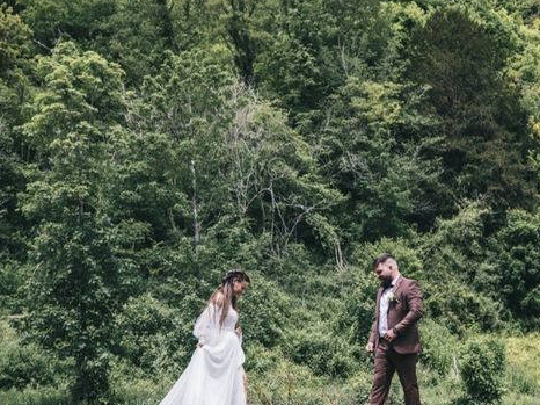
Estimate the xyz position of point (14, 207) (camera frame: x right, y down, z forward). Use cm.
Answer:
(-1231, 23, 4500)

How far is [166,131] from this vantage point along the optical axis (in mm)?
39972

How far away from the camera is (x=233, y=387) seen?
41.4 feet

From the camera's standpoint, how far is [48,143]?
4120 centimetres

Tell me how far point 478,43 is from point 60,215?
2820 cm

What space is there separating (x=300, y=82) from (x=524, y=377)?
19.3 meters

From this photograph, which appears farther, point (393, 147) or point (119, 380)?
point (393, 147)

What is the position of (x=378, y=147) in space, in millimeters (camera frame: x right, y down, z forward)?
(5235, -2631, 44710)

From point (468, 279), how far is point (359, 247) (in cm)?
524

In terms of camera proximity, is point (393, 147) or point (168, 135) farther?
point (393, 147)

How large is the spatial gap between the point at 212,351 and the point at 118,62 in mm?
37284

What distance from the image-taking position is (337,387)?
1267 inches

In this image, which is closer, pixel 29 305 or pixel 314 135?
pixel 29 305

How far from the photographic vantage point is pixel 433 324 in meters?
40.1

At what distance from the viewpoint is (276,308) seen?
38.1m

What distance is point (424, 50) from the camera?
1950 inches

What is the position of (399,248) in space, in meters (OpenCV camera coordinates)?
(5.91, 2.12, 42.22)

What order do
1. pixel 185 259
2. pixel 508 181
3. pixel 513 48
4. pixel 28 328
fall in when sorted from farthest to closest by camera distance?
1. pixel 513 48
2. pixel 508 181
3. pixel 185 259
4. pixel 28 328

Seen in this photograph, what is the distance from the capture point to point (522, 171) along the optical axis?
4596 centimetres

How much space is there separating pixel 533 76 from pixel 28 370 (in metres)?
35.0

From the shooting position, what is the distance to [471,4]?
182 ft

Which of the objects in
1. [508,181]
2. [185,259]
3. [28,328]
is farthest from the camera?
[508,181]

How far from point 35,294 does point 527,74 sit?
37.3m
